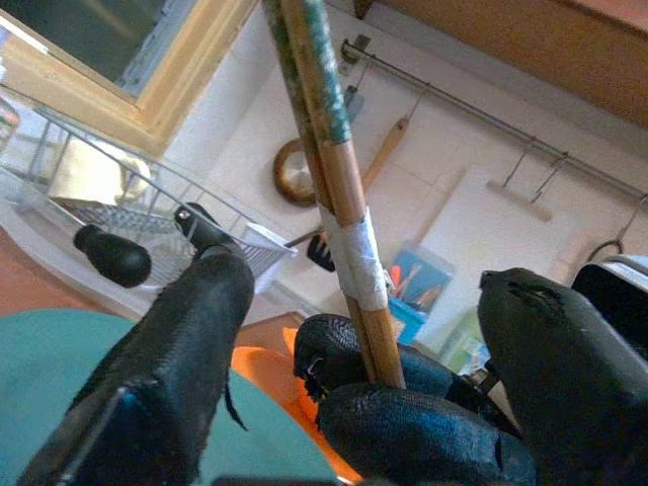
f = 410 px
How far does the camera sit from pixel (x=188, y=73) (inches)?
Around 27.2 in.
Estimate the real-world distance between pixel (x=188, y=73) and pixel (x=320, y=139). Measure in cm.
Estimated: 71.5 cm.
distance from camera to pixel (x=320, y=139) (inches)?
Its depth is about 3.0 in.
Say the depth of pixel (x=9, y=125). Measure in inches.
The depth is 13.0 in.
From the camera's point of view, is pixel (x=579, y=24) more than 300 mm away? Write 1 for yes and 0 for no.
1
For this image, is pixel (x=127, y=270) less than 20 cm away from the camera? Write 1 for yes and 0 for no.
0
